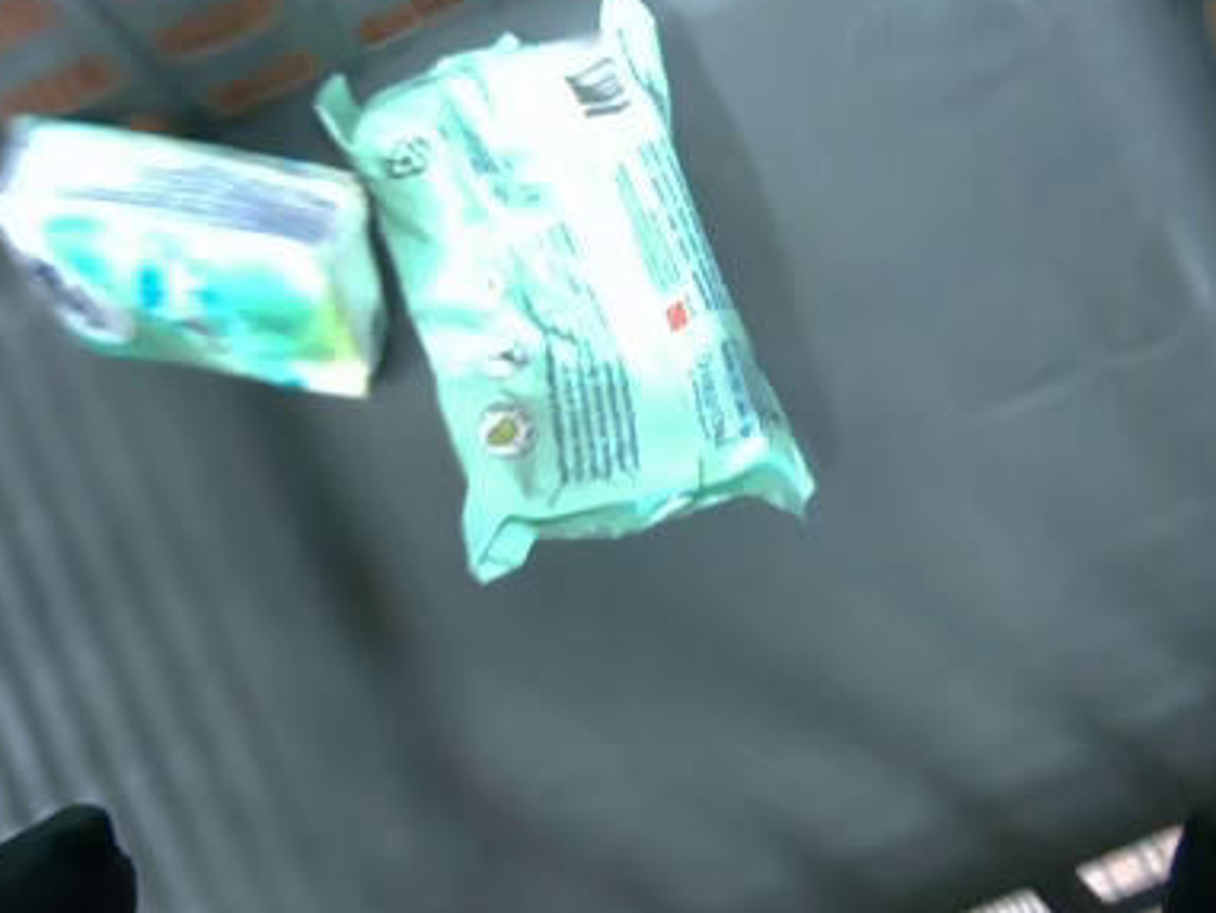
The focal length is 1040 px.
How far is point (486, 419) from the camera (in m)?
0.224
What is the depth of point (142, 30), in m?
0.200
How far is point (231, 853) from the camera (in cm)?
25.2
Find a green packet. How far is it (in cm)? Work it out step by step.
Position in the image: (608, 400)
Edges: (484, 52), (642, 527)
Span in the image = √((642 - 484)² + (527 - 52)²) = 501 px
True span ≈ 11.2 cm
Depth = focal length · true span / span in the image = 1040 · 11.2 / 501 = 23.2 cm
